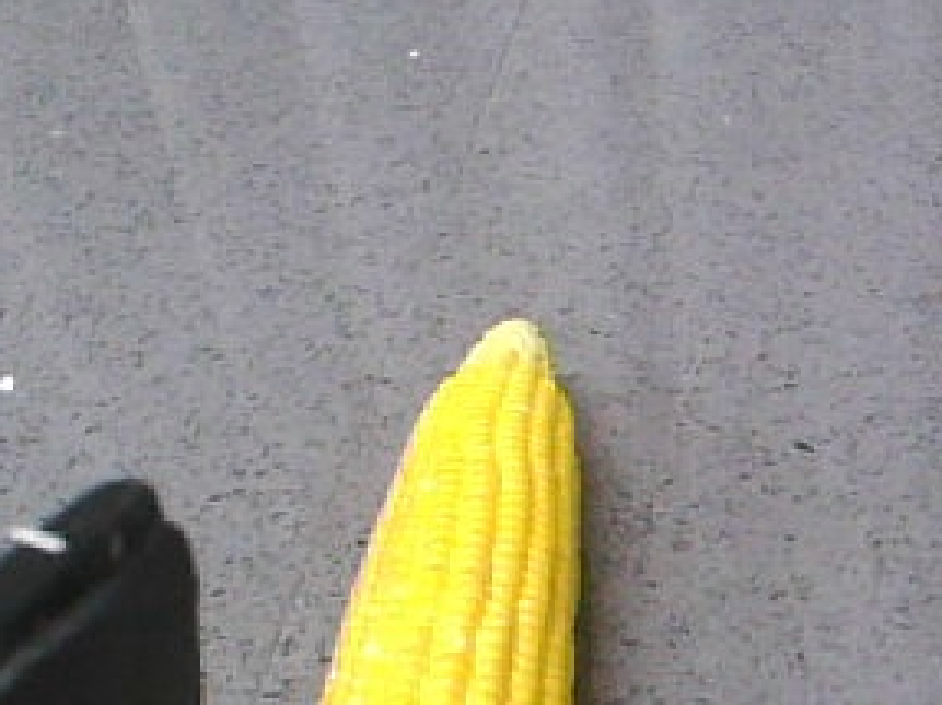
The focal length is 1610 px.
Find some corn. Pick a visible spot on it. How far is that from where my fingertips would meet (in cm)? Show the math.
Where the fingertips would meet: pixel (730, 585), depth: about 11.7 cm
Corn: pixel (451, 690), depth: about 31.3 cm
Forward = object depth - fingertip depth = 31.3 - 11.7 = 19.6 cm
Right of the fingertips: about -4.9 cm
Down from the fingertips: about 7.4 cm
Straight-line distance = sqrt(forward^2 + right^2 + down^2) = sqrt(19.6^2 + (-4.9)^2 + 7.4^2) = 21.5 cm
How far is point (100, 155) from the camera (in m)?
0.583
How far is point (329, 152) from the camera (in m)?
0.579
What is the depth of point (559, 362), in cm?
47.2
